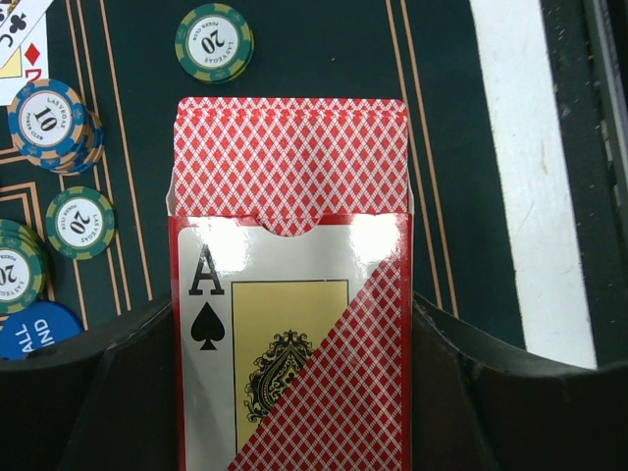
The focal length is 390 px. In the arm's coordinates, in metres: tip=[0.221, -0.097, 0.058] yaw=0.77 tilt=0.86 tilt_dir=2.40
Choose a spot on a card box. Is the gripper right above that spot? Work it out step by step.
Card box: at (294, 334)
Spot straight below the gripper: (310, 269)
Gap right in the picture ≈ 0.004 m
Gap up in the picture ≈ -0.006 m
Picture right, in the arm's axes = (cos(yaw), sin(yaw)) = (cos(0.77), sin(0.77)) = (0.718, 0.696)
Picture up, in the arm's axes = (-sin(yaw), cos(yaw)) = (-0.696, 0.718)
Move = gap right · picture right + gap up · picture up = 0.004 · (0.718, 0.696) + (-0.006) · (-0.696, 0.718) = (0.007, -0.002) m
Target = tip + move = (0.221, -0.097) + (0.007, -0.002) = (0.228, -0.099) m
Distance to move = √(0.007² + (-0.002)²) = 0.007 m
Lined up (within 0.02 m)? 0.007 < 0.02, so yes
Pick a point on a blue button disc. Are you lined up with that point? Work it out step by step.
Blue button disc: at (39, 331)
Spot straight below the gripper: (310, 269)
Gap right in the picture ≈ -0.147 m
Gap up in the picture ≈ -0.036 m
Picture right, in the arm's axes = (cos(yaw), sin(yaw)) = (cos(0.77), sin(0.77)) = (0.718, 0.696)
Picture up, in the arm's axes = (-sin(yaw), cos(yaw)) = (-0.696, 0.718)
Move = gap right · picture right + gap up · picture up = -0.147 · (0.718, 0.696) + (-0.036) · (-0.696, 0.718) = (-0.080, -0.128) m
Target = tip + move = (0.221, -0.097) + (-0.080, -0.128) = (0.141, -0.225) m
Distance to move = √((-0.080)² + (-0.128)²) = 0.151 m
Lined up (within 0.02 m)? 0.151 ≥ 0.02, so no
